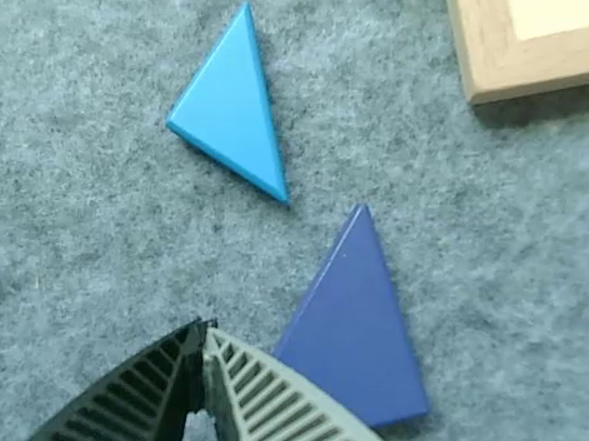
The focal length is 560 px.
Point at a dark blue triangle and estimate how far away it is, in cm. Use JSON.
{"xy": [350, 322], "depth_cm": 12.0}
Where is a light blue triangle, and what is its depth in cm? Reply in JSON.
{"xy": [230, 104], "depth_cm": 12.8}
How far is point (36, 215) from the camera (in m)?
0.146
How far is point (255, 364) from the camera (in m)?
0.106
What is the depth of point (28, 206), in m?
0.147
